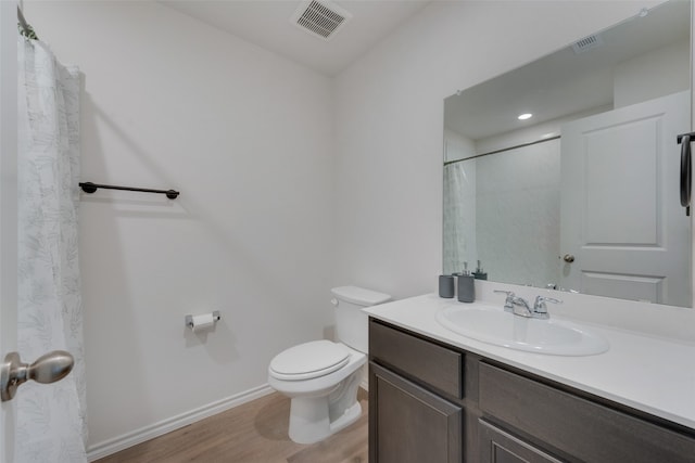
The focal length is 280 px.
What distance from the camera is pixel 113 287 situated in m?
1.50

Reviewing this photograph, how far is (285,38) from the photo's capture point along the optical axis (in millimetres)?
1901

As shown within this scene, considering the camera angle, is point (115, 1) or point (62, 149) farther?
point (115, 1)

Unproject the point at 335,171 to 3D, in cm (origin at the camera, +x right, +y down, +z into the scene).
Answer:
(-11, -50, 240)

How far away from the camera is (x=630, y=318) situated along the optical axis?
972 mm

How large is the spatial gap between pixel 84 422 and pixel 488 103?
2.45 meters

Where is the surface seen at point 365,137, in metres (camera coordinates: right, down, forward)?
(0.13, -0.69, 2.08)

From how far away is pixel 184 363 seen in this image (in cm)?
171

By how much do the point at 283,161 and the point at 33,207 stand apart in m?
1.35

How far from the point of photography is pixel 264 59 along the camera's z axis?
6.63 ft

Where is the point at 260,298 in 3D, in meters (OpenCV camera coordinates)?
(-0.62, 0.48, 2.00)

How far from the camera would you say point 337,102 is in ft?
7.80

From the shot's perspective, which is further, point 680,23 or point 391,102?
point 391,102

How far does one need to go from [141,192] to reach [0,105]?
1327 mm

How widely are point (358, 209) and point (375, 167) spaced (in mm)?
343

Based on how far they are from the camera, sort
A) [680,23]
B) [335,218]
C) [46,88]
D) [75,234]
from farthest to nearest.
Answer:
[335,218] > [75,234] > [46,88] > [680,23]

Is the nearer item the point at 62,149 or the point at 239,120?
the point at 62,149

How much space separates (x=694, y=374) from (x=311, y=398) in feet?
4.78

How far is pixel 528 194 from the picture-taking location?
4.18ft

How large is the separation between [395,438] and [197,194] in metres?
1.67

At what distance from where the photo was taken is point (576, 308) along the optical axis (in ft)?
3.57

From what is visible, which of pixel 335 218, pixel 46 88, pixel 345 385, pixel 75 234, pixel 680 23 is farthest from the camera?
pixel 335 218

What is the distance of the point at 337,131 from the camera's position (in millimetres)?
2375
